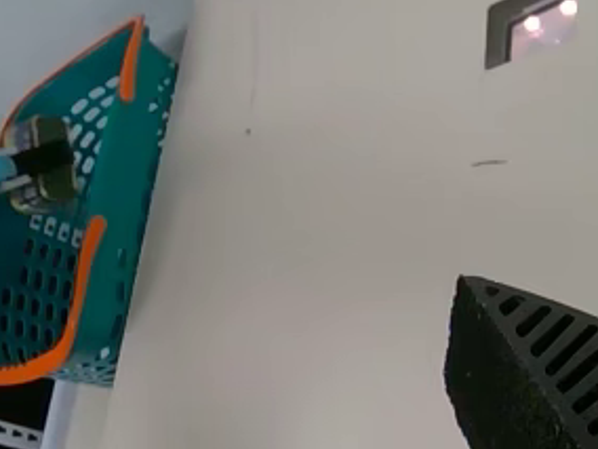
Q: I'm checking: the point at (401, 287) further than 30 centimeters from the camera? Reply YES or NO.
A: YES
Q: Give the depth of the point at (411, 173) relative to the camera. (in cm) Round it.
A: 58 centimeters
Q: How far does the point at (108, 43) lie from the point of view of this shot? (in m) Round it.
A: 0.92 meters
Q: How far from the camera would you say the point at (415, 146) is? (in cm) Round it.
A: 58 centimeters
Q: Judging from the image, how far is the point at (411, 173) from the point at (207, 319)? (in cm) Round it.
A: 21 centimeters
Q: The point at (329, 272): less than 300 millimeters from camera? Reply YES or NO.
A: NO
